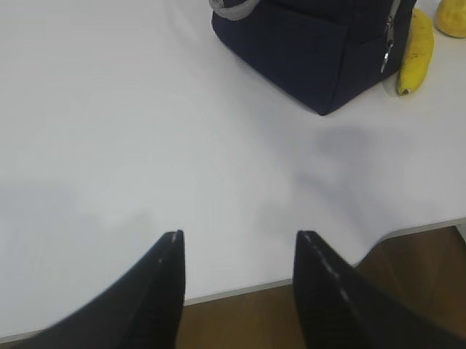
[request] Would turning the camera left reduce the error in centring the pear located at (453, 18)?
[reply] no
[request] If the lunch bag located at (314, 50) were slid straight up to the top edge of the photo, would it still be in the right half?
[reply] yes
[request] Looking at a transparency of this image from its reverse side, is the pear located at (453, 18) to the left or right?
[reply] left
